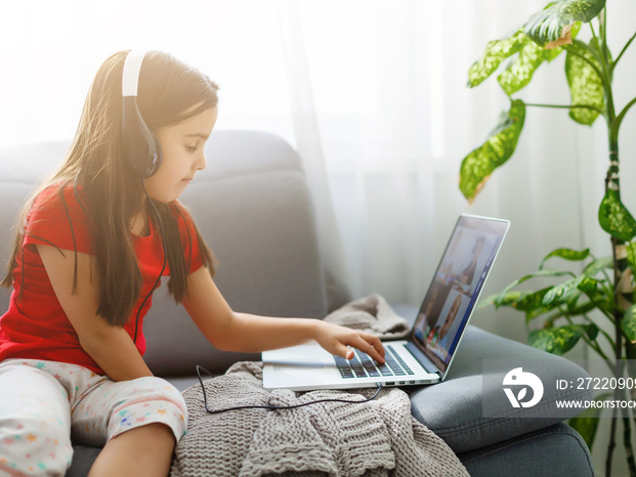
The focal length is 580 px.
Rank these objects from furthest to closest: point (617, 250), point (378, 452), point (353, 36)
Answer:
point (353, 36), point (617, 250), point (378, 452)

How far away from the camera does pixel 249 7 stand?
55.4 inches

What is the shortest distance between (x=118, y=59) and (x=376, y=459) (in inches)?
27.5

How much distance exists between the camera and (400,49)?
1.50 m

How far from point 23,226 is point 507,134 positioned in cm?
94

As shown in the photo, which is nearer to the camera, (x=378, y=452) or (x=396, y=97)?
(x=378, y=452)

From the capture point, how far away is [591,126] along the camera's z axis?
1.42 metres

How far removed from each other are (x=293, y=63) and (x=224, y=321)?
2.23ft

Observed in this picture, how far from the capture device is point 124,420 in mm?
753

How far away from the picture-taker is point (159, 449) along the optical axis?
74cm

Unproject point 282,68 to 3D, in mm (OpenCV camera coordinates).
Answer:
(-88, -421, 1435)

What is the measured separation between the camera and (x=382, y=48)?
4.90 feet

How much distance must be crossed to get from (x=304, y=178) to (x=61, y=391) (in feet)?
2.49

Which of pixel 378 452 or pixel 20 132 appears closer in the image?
pixel 378 452

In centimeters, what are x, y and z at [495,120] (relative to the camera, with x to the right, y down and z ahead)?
(48, -32, 156)

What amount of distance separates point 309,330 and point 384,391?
19 centimetres

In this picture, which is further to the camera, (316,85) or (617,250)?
(316,85)

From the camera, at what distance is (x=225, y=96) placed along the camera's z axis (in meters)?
1.42

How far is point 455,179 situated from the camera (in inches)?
62.3

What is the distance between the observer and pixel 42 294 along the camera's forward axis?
0.92m

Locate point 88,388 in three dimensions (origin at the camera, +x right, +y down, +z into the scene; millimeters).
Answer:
(-350, 229, 887)

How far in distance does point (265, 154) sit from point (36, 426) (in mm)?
845

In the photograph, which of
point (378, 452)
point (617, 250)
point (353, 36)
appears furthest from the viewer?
point (353, 36)
